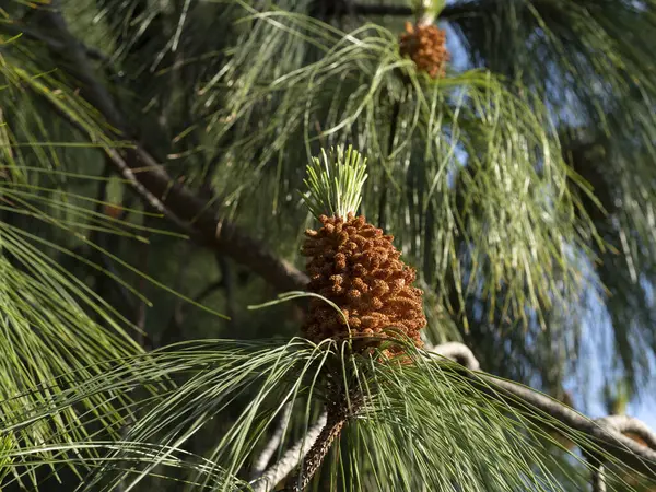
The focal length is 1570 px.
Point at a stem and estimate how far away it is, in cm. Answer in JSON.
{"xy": [389, 152], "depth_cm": 125.0}
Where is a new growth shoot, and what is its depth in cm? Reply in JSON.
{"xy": [336, 182], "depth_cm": 82.2}
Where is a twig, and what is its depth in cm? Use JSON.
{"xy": [271, 443], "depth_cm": 98.6}
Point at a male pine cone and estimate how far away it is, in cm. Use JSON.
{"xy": [359, 282], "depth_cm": 78.9}
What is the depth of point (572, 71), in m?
1.47
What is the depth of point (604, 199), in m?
1.69
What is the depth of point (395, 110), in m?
1.24
